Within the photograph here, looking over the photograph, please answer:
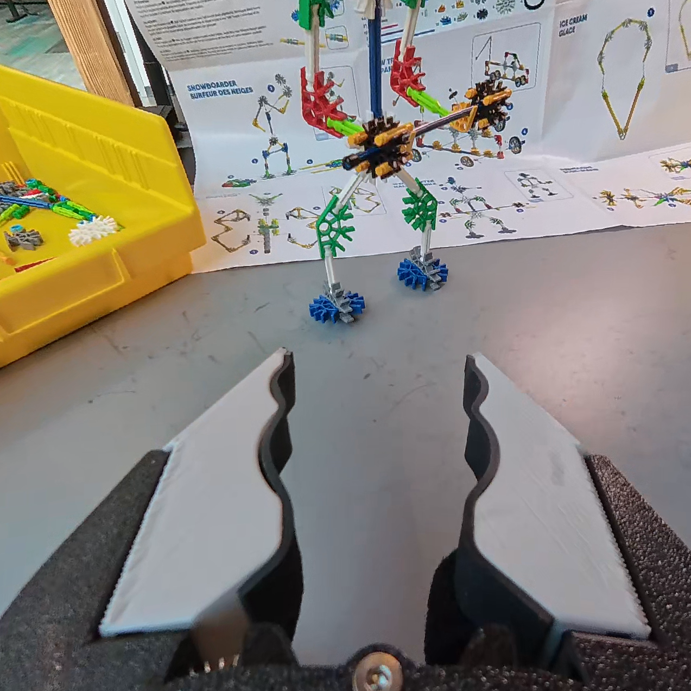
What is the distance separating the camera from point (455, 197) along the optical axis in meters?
0.448

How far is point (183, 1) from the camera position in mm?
429

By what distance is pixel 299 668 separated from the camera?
0.160 feet

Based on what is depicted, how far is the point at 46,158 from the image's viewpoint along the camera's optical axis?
0.458 m

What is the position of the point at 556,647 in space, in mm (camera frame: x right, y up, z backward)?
(31, -44, -55)

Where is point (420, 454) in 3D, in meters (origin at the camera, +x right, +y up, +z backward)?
(0.040, -0.059, -0.218)

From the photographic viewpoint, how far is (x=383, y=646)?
0.494 ft

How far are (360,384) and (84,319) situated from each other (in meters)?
0.191

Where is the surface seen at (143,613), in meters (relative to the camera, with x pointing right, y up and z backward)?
(-0.029, -0.039, -0.061)

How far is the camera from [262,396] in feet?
0.368

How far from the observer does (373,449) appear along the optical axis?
0.223 meters

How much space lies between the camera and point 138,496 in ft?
0.271

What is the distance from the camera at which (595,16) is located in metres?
0.452

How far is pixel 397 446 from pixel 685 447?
0.151 m
